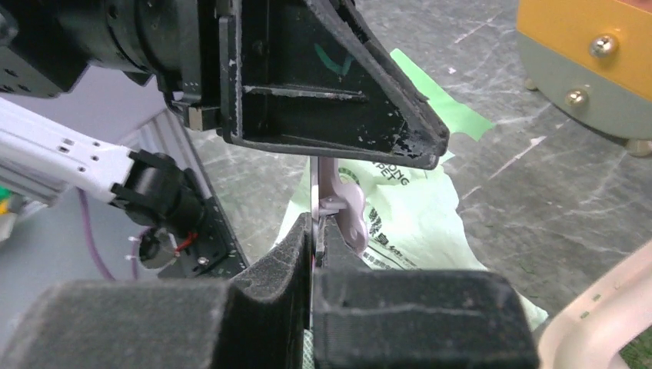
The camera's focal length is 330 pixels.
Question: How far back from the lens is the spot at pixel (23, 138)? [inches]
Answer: 13.7 inches.

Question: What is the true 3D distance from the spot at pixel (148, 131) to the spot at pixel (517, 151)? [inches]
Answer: 26.5 inches.

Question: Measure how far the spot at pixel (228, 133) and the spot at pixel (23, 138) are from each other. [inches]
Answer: 13.9 inches.

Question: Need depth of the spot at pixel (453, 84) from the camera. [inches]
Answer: 20.8 inches.

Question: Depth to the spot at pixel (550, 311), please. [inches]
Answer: 13.8 inches.

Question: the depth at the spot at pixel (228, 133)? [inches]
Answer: 5.4 inches.

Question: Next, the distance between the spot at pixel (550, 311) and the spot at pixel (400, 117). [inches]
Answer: 13.5 inches.

